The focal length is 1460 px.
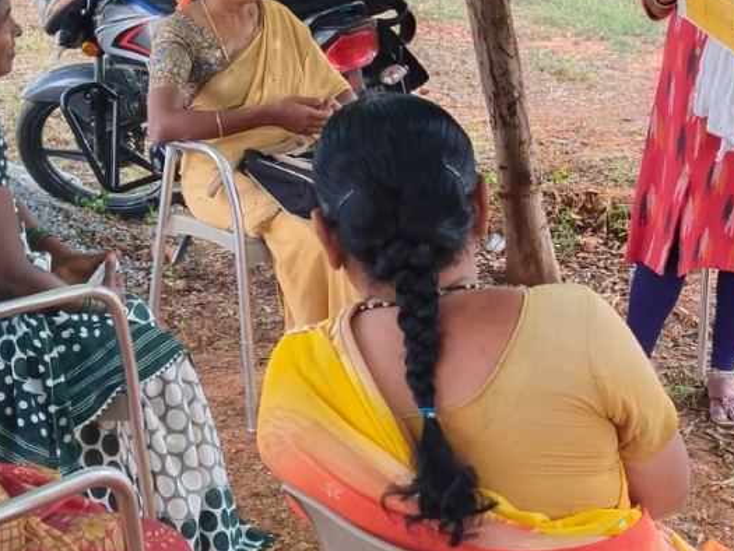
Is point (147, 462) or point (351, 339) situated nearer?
point (351, 339)

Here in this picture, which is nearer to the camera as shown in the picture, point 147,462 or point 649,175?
point 147,462

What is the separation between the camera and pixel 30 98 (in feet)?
19.3

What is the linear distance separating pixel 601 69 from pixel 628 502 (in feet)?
23.2

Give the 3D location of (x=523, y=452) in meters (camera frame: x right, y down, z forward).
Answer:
(0.18, 0.21, 1.71)

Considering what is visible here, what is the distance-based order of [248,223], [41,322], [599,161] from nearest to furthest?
[41,322], [248,223], [599,161]

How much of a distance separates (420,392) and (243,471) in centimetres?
216

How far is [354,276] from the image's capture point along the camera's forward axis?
185 cm

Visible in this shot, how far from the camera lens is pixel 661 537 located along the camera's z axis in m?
1.83

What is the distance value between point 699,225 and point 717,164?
0.17 meters

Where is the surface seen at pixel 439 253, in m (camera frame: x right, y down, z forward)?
(0.09, -0.03, 1.78)

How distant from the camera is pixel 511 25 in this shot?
418cm

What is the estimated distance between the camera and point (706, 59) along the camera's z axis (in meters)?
3.75

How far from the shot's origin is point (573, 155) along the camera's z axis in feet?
22.4

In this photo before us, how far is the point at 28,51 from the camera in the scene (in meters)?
9.09

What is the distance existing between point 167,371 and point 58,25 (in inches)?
111

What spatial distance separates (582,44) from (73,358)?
22.3 ft

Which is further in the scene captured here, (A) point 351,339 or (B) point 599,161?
(B) point 599,161

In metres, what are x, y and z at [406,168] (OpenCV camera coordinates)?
(0.05, -0.13, 1.76)

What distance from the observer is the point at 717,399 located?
13.0 ft

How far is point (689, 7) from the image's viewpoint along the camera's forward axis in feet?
12.4

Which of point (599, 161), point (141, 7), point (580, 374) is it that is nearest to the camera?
point (580, 374)

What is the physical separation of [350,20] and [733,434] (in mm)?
2476
